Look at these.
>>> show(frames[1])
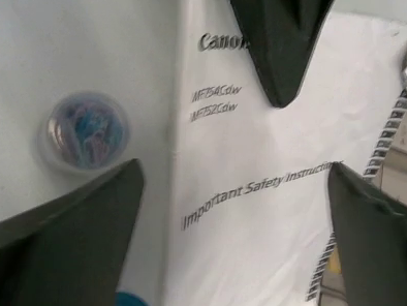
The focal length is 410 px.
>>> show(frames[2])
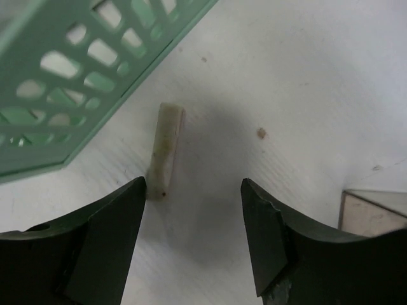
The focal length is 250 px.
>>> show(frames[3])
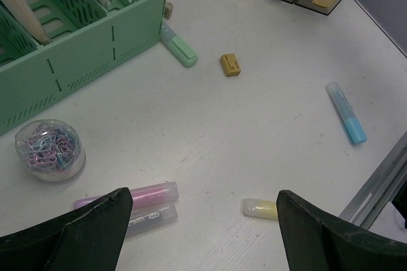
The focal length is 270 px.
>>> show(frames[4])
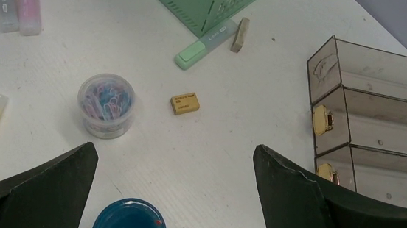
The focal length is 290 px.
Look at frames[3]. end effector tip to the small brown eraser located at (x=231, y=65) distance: 31 centimeters
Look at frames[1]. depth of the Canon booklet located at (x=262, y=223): 22 centimeters
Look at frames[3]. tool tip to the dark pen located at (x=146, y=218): 18 centimeters
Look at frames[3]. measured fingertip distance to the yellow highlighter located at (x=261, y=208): 22 centimeters
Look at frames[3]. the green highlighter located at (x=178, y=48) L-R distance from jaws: Left by 5 centimeters
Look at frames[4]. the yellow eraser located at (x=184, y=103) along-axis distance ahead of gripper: 17 centimeters
